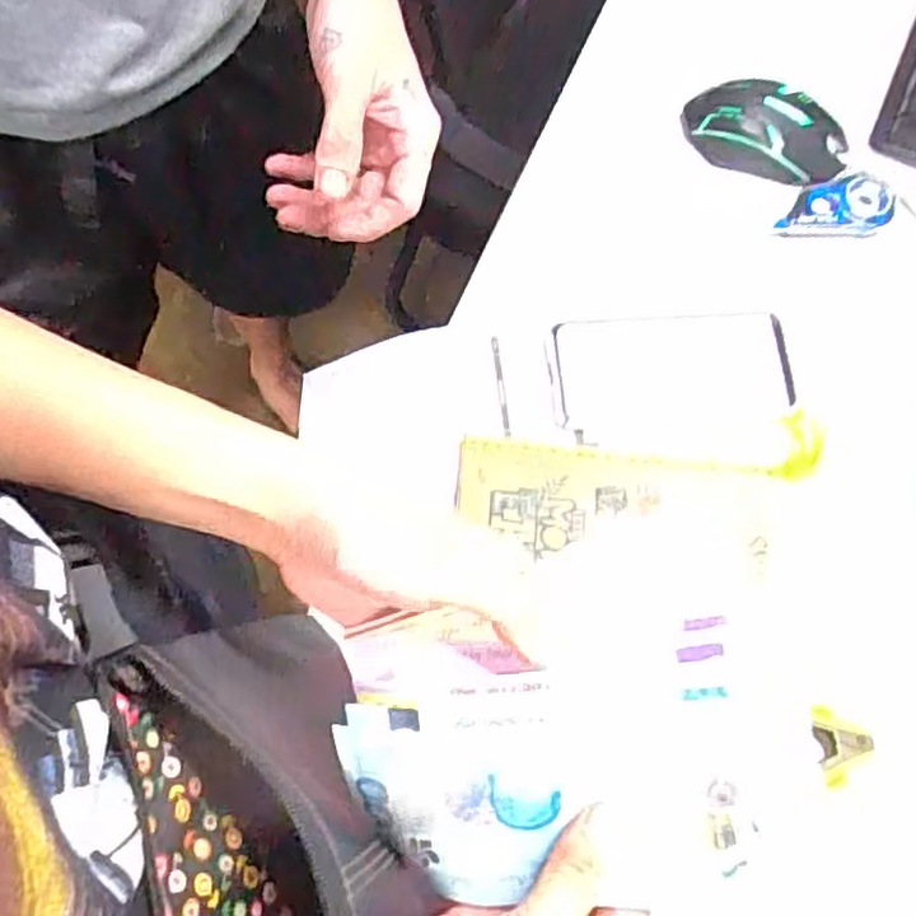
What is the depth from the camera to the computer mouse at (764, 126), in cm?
58.3
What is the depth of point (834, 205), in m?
0.570
